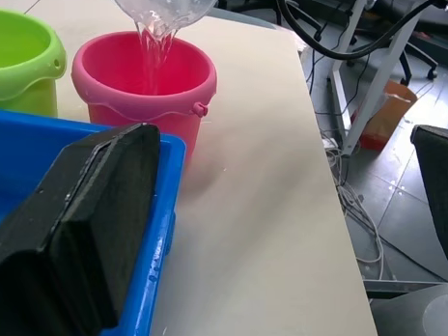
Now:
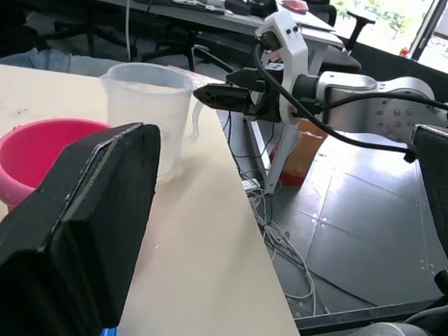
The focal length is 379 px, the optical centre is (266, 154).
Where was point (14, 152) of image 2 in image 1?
[96, 56]
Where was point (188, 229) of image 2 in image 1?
[257, 159]
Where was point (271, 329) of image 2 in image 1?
[332, 265]
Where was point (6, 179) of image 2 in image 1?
[85, 77]
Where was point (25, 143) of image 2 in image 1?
[107, 51]
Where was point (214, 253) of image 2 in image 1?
[281, 184]
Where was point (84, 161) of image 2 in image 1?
on the gripper
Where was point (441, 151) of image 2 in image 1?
on the gripper
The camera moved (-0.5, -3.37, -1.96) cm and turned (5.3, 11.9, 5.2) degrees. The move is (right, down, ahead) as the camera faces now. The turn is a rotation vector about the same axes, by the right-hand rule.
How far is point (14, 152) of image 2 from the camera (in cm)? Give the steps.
Match in image 1: (96, 56)
Lens distortion: small
With the camera's turn undone = (96, 56) rotated by (-5.3, -11.9, -5.2) degrees = (-13, 104)
Parallax in y = 104 - 152 = -48 px
Pixels from centre = 104 - 154 = -50 px
Depth = (focal length * move down - pixels from centre * move ahead) / parallax = (379 * (-3.37) - (-50) * (-1.96)) / (-48) = (-1277.23 - 98) / (-48) = -1375.23 / (-48) = 28.7 cm
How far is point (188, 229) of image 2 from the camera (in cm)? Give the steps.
Match in image 1: (257, 159)
Lens distortion: small
With the camera's turn undone = (257, 159) rotated by (-5.3, -11.9, -5.2) degrees = (179, 199)
Parallax in y = 199 - 229 = -30 px
Pixels from centre = 199 - 154 = 45 px
Depth = (focal length * move down - pixels from centre * move ahead) / parallax = (379 * (-3.37) - 45 * (-1.96)) / (-30) = (-1277.23 - (-88.2)) / (-30) = -1189.03 / (-30) = 39.6 cm
